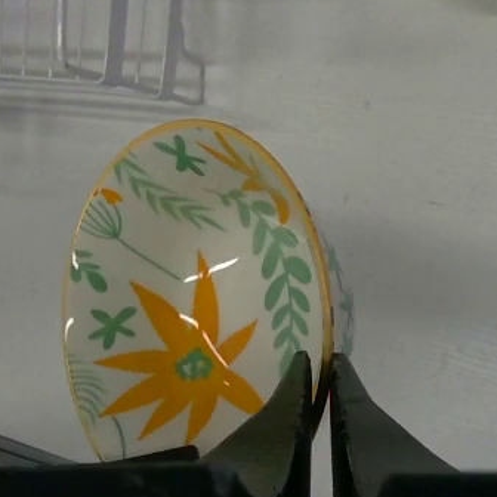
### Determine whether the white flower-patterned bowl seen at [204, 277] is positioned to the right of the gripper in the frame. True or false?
false

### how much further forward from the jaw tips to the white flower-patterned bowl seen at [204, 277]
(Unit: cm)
4.4 centimetres

